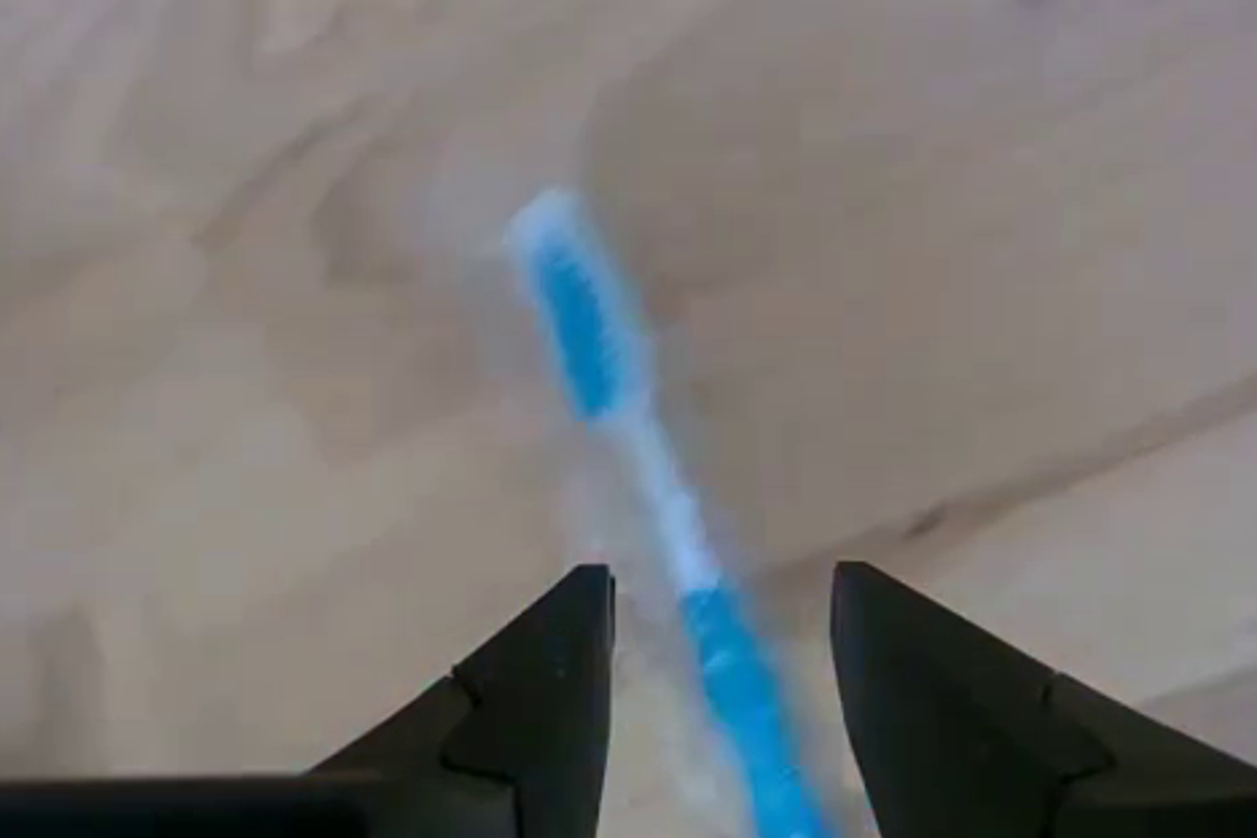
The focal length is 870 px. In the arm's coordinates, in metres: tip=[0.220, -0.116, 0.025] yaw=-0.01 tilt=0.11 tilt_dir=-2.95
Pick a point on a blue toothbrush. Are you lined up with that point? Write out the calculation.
Blue toothbrush: at (578, 286)
Spot straight below the gripper: (721, 473)
Error right in the picture ≈ -0.023 m
Error up in the picture ≈ 0.031 m
Picture right, in the arm's axes = (cos(yaw), sin(yaw)) = (cos(-0.01), sin(-0.01)) = (1.000, -0.010)
Picture up, in the arm's axes = (-sin(yaw), cos(yaw)) = (0.010, 1.000)
Move = error right * picture right + error up * picture up = -0.023 * (1.000, -0.010) + 0.031 * (0.010, 1.000) = (-0.023, 0.031) m
Target = tip + move = (0.220, -0.116) + (-0.023, 0.031) = (0.197, -0.085) m
Distance to move = sqrt((-0.023)^2 + 0.031^2) = 0.039 m
Lined up (within 0.02 m)? 0.039 >= 0.02, so no
